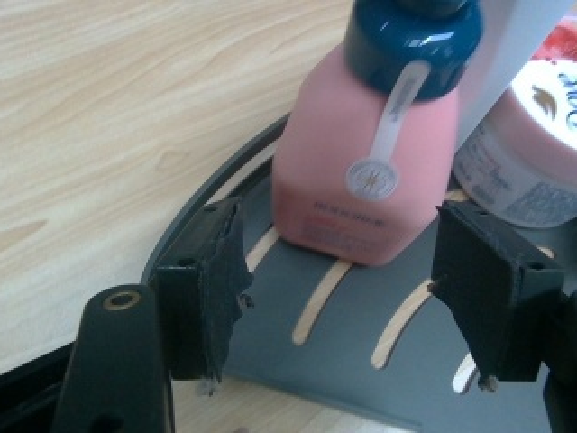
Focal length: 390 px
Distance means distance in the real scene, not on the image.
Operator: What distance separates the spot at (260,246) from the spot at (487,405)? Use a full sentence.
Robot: The straight-line distance between the spot at (260,246) and the spot at (487,405) is 14 cm.
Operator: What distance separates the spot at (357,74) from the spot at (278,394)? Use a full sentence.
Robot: The straight-line distance between the spot at (357,74) and the spot at (278,394) is 14 cm.
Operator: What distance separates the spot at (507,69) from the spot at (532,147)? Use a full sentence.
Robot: The straight-line distance between the spot at (507,69) and the spot at (532,147) is 5 cm.
